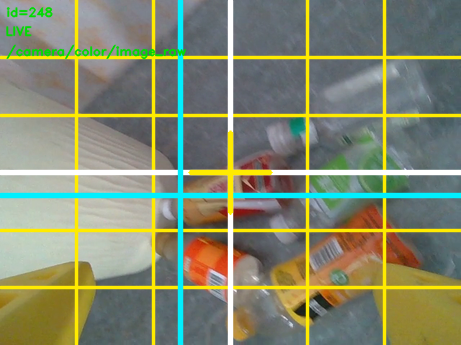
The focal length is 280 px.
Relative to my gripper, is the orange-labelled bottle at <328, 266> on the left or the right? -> right
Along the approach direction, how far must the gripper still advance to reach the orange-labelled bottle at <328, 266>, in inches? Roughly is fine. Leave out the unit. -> 5
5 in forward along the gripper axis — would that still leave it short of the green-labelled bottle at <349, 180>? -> Yes
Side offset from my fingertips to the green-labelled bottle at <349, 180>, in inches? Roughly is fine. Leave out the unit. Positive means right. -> 4
